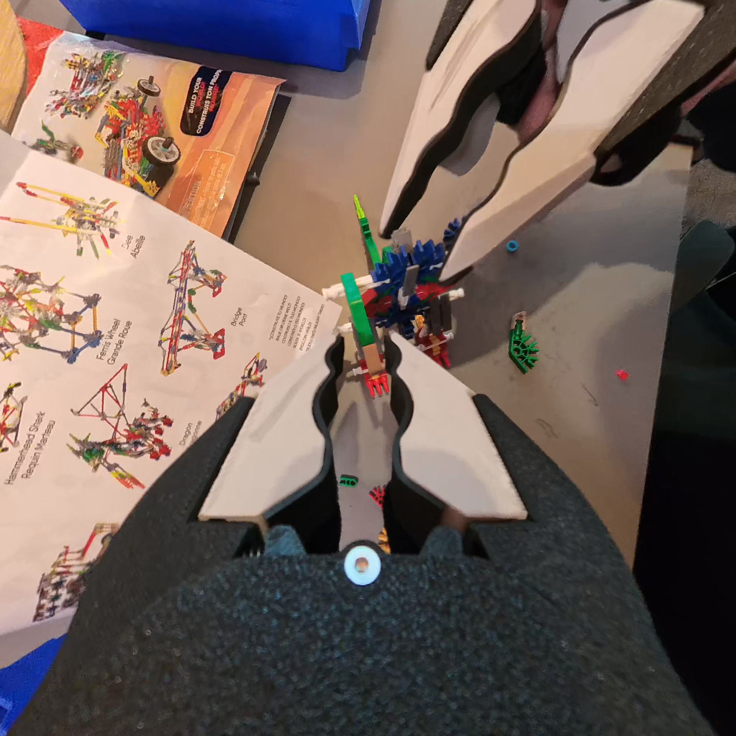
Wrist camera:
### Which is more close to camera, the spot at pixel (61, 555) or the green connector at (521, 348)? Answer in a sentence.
Comparing the spot at pixel (61, 555) and the green connector at (521, 348), the smaller distance from the camera belongs to the spot at pixel (61, 555).

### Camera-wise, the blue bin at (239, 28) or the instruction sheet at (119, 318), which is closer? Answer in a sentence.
Between the instruction sheet at (119, 318) and the blue bin at (239, 28), the nearer to the camera turns out to be the instruction sheet.

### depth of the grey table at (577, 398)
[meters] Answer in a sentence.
The grey table at (577, 398) is at a depth of 0.262 metres.

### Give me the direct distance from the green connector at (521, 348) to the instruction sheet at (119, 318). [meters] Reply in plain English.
Straight-line distance, the green connector at (521, 348) to the instruction sheet at (119, 318): 0.273 metres.

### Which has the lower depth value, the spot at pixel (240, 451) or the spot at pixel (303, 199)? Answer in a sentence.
Between the spot at pixel (240, 451) and the spot at pixel (303, 199), the lens is nearest to the spot at pixel (240, 451).

